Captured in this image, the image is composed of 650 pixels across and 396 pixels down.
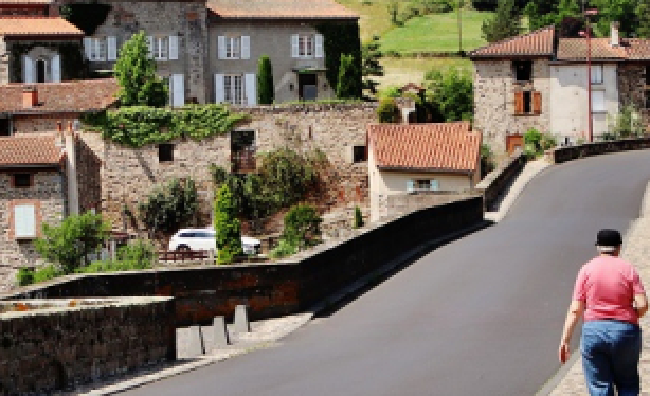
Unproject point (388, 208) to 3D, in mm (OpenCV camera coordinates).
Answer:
(1728, 286, 41998)

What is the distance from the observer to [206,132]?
65053mm

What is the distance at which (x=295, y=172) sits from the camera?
65855 mm

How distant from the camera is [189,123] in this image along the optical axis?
65031 millimetres

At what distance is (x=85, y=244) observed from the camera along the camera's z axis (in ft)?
198

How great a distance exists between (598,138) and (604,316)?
61.1 meters

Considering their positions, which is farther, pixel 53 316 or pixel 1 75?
pixel 1 75

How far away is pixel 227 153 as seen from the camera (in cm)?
6534

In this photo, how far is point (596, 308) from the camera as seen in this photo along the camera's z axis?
11.1 m

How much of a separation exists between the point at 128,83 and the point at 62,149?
18.8 feet

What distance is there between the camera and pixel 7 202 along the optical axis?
60.4m

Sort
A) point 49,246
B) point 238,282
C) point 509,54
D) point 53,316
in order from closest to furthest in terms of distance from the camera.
point 53,316 → point 238,282 → point 49,246 → point 509,54

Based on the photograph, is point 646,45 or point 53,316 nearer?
point 53,316

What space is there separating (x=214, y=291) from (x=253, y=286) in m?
0.69

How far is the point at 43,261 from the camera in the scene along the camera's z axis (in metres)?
60.4

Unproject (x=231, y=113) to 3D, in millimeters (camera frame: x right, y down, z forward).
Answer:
(-3988, -3623, 65618)

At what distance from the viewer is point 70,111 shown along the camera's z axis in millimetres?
64793

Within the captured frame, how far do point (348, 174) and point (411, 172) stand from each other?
32.9 feet

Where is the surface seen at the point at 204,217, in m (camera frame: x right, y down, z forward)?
(-5.10, 0.80, 64.82)

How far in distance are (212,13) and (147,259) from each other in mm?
21782

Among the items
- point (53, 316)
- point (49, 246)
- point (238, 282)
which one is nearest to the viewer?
point (53, 316)

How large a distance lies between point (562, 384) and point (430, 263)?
14.8 m

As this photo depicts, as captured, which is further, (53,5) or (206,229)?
(53,5)
